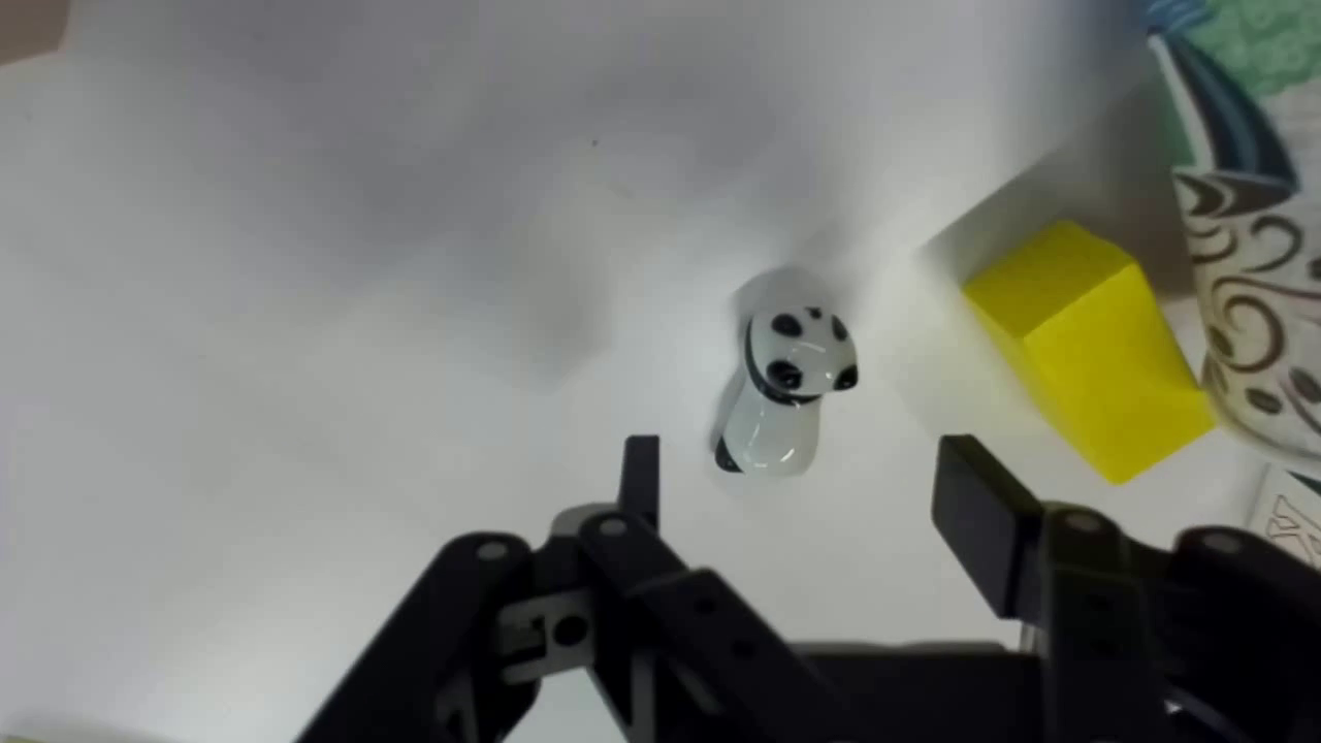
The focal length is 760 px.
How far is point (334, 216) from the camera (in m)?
0.166
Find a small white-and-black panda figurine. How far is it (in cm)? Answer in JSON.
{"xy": [774, 414], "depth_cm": 19.5}
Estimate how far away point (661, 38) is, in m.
0.155
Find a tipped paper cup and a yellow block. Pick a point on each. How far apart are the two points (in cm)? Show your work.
Tipped paper cup: at (1254, 300), depth ~ 14.9 cm
Yellow block: at (1103, 360), depth ~ 18.0 cm
Offset across the image ~ 1.6 cm
Depth offset = 18.0 - 14.9 = 3.1 cm
Straight-line distance = sqrt(offset across the image**2 + depth offset**2) = sqrt(1.6**2 + 3.1**2) = 3.5 cm
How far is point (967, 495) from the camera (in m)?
0.148
